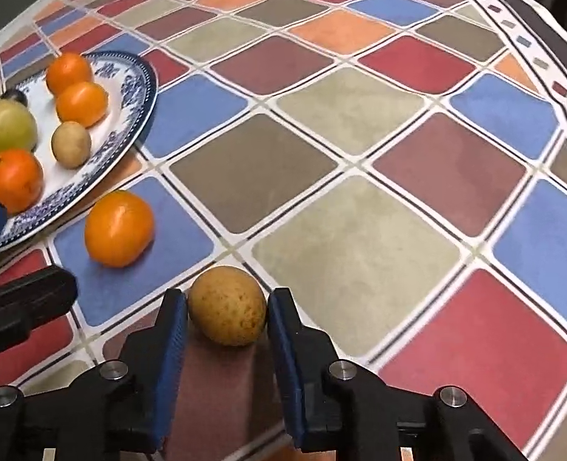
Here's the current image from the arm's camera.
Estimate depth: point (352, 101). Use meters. 0.214 m
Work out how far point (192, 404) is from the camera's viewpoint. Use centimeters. 12.4 cm
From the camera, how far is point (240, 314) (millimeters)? 111 mm
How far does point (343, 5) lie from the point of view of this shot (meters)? 0.303 m
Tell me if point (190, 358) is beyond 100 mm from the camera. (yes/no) yes
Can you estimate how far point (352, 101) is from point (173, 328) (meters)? 0.174 m
